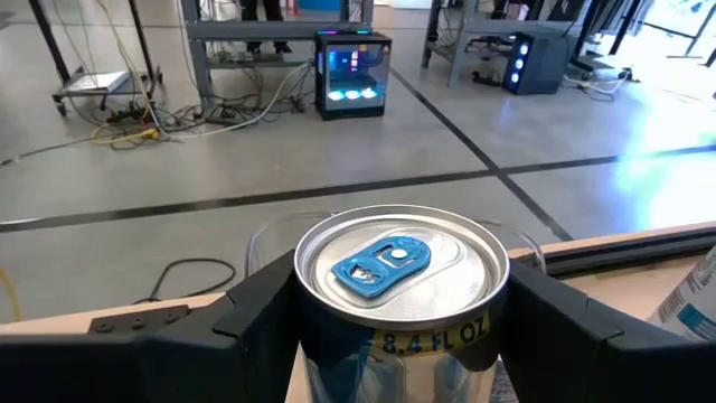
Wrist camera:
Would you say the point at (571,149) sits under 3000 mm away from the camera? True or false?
True
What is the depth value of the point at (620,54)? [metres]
4.065
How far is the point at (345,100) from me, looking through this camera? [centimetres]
245.8
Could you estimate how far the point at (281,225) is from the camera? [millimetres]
1622
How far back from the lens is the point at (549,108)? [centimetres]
295.5
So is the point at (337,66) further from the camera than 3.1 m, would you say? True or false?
False
